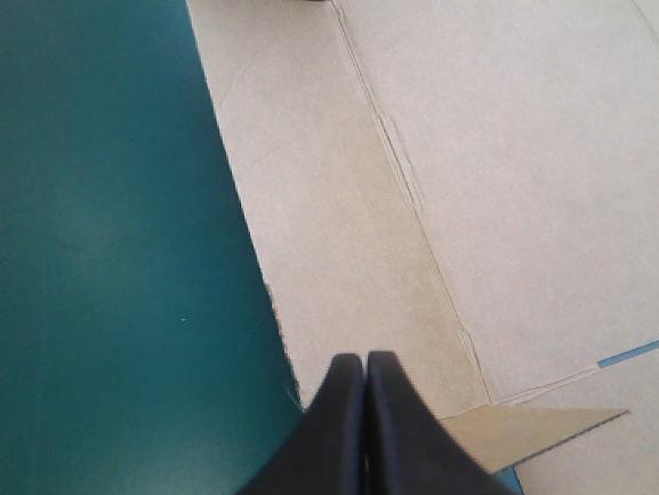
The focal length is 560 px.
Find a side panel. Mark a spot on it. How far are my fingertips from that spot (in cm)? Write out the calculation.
Where the fingertips would meet: at (368, 394), depth ≈ 12.0 cm
Side panel: at (343, 229), depth ≈ 32.4 cm
Forward = object depth − fingertip depth = 32.4 − 12.0 = 20.4 cm
Right of the fingertips ≈ -1.2 cm
Down from the fingertips ≈ -4.1 cm
Total distance = √(forward² + right² + down²) = √(20.4² + (-1.2)² + (-4.1)²) = 20.8 cm
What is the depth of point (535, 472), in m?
0.279
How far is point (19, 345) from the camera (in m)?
0.315
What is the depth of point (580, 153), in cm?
32.7
